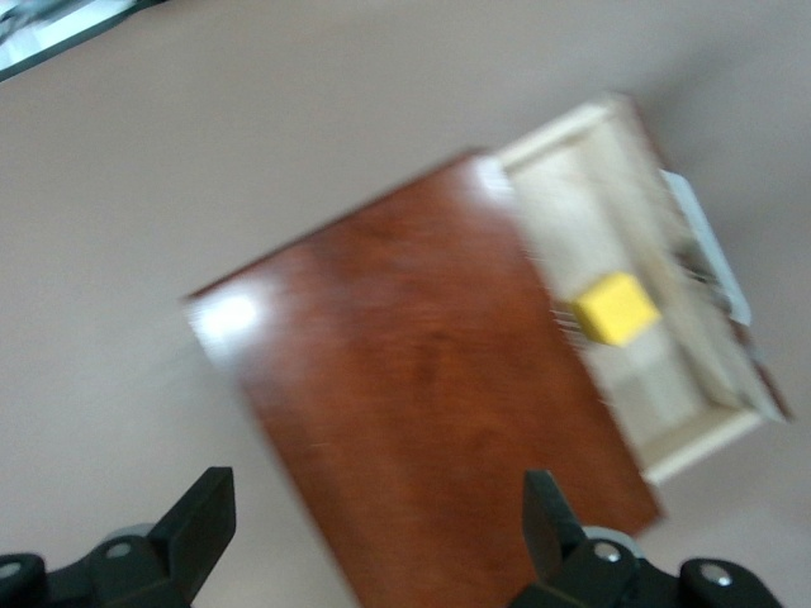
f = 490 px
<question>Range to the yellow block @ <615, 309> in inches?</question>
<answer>about 18 inches</answer>
